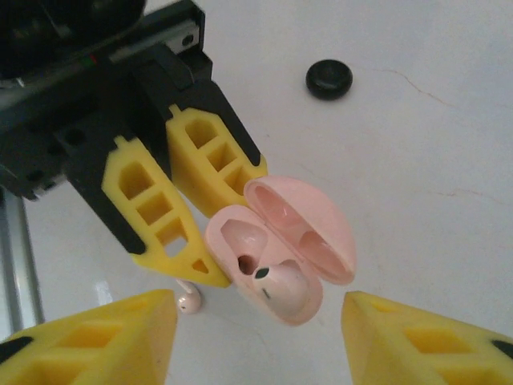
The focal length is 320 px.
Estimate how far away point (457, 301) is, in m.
0.23
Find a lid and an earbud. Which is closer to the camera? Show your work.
Lid: at (296, 210), depth: about 9.7 cm
Earbud: at (189, 302), depth: about 24.0 cm
Depths: 9.7 < 24.0
Closer: lid
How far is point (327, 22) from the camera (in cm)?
40.0
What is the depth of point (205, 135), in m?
0.12
